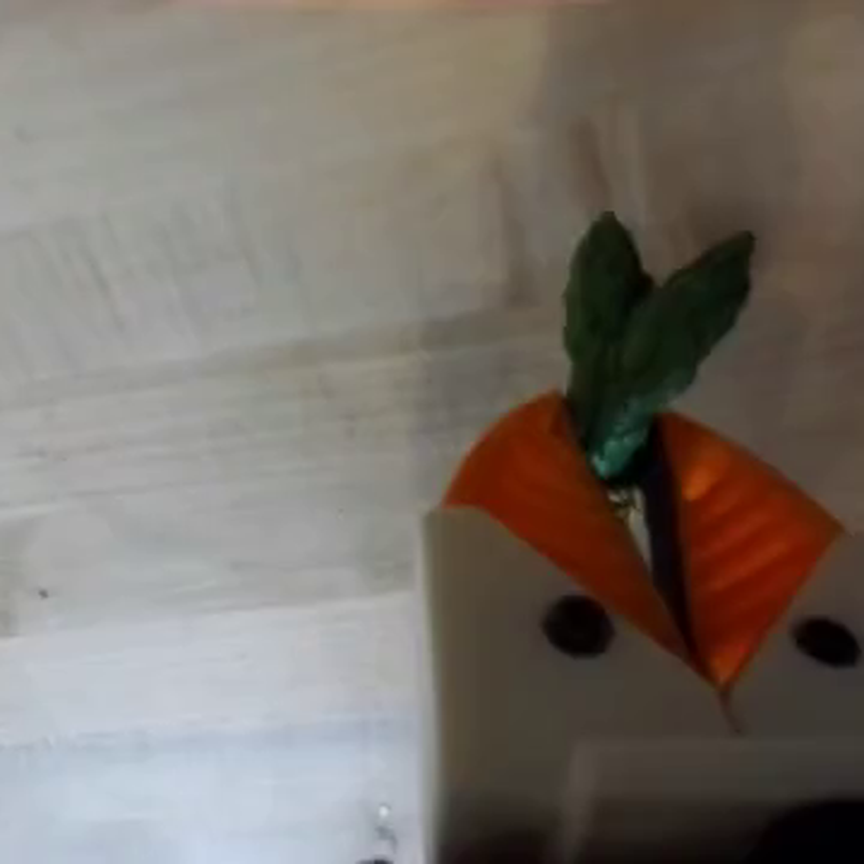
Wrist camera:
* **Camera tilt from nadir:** 20°
